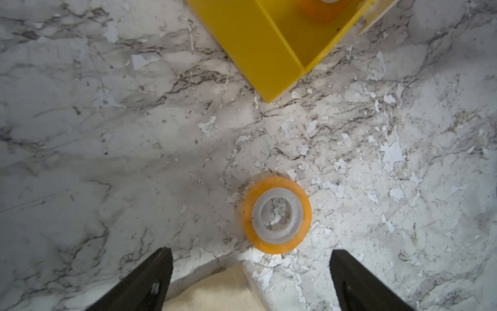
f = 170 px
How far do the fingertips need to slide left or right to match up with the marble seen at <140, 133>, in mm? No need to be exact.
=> 77 mm left
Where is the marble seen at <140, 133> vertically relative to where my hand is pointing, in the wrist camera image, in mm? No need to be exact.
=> 48 mm up
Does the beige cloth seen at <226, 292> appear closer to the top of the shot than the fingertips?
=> no
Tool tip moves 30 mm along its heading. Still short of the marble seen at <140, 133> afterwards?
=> yes
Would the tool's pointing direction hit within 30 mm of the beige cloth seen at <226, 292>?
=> no
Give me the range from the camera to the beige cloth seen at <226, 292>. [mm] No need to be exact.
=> ~119 mm
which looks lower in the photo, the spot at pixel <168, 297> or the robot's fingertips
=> the spot at pixel <168, 297>
